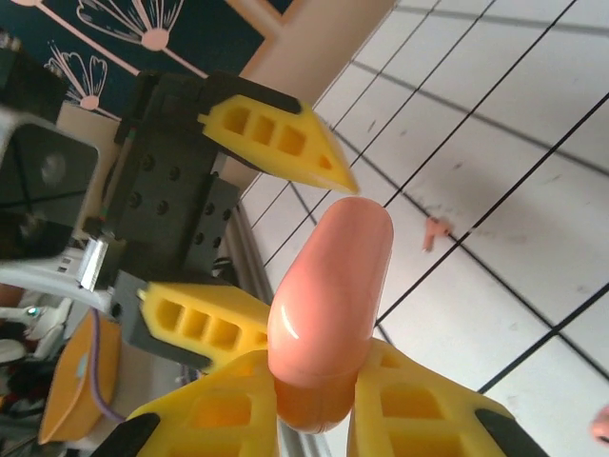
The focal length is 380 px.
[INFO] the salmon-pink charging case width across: 0.8 inches.
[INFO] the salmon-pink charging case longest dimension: 2.3 inches.
